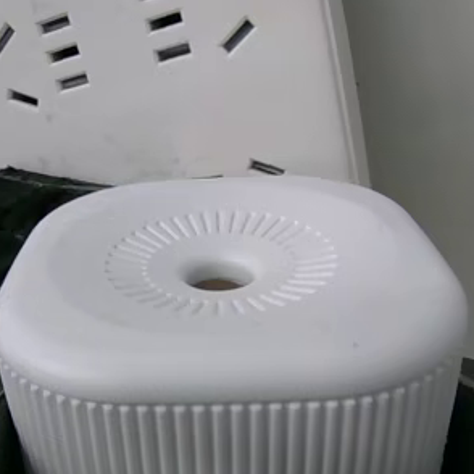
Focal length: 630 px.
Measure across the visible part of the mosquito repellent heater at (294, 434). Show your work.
True span ≈ 4.9 cm
Edge pixels: (18, 434), (447, 434)
Span in pixels = 447 - 18 = 429 px
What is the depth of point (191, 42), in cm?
12.6
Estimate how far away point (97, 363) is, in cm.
6.3
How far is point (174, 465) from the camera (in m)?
0.065
